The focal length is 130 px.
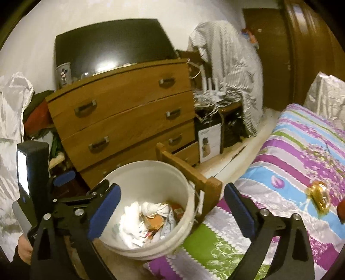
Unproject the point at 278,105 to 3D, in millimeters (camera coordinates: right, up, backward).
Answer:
(1945, 766, -1755)

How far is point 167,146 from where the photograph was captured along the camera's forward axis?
83.2 centimetres

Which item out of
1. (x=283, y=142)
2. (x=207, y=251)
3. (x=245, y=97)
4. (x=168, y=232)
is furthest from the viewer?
(x=245, y=97)

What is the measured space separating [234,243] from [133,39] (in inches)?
43.36

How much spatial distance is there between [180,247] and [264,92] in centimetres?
263.3

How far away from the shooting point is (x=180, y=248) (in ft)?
0.613

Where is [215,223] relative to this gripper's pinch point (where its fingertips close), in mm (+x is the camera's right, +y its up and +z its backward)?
(81, -109, -83)

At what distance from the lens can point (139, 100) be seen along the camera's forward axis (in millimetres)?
606

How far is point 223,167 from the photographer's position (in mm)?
1007

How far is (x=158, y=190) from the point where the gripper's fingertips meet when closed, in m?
0.289

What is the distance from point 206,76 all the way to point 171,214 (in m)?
1.326

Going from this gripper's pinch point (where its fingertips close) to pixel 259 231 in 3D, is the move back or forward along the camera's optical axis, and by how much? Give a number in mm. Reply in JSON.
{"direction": "back", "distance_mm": 77}

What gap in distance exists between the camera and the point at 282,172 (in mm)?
269

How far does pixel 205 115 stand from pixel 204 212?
807 mm

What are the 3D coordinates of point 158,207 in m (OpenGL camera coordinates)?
(-0.041, -0.179, -0.360)

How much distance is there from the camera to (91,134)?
1.700 ft

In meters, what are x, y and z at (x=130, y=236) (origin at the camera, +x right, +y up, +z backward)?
(-0.129, -0.278, -0.328)

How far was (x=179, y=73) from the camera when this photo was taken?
0.681 metres

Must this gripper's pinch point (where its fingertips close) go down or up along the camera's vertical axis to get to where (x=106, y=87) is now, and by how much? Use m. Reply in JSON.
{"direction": "up", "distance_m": 0.299}

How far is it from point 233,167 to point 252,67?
1199 mm

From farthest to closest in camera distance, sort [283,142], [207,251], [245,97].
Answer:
[245,97]
[283,142]
[207,251]

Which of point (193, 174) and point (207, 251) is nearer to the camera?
point (207, 251)

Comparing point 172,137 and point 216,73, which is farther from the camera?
point 216,73

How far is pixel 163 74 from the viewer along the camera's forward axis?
62.5 cm

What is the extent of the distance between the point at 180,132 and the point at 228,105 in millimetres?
511

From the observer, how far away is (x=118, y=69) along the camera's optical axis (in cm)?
48.6

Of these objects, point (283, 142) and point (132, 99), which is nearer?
point (283, 142)
